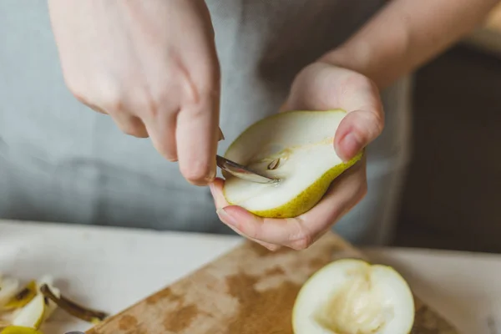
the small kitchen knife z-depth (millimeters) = 533
